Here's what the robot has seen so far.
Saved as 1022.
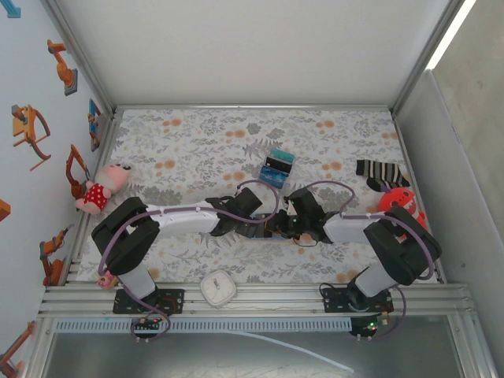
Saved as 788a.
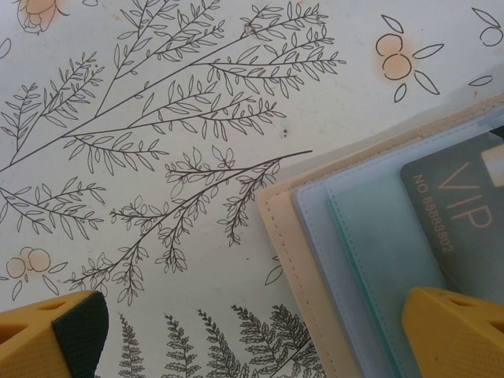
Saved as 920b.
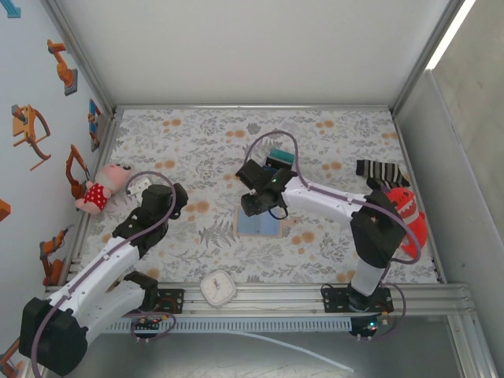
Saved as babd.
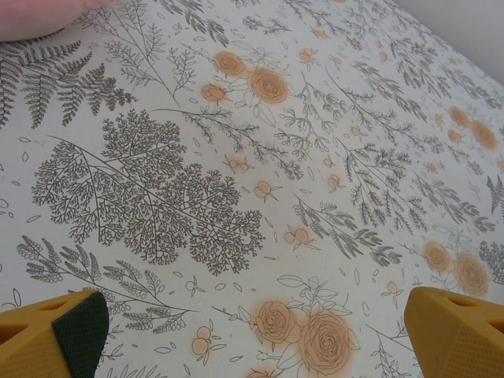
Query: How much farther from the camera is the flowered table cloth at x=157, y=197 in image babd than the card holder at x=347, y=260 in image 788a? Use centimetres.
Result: 11.3 centimetres
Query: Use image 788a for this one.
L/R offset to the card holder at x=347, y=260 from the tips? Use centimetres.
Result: right by 3.1 centimetres
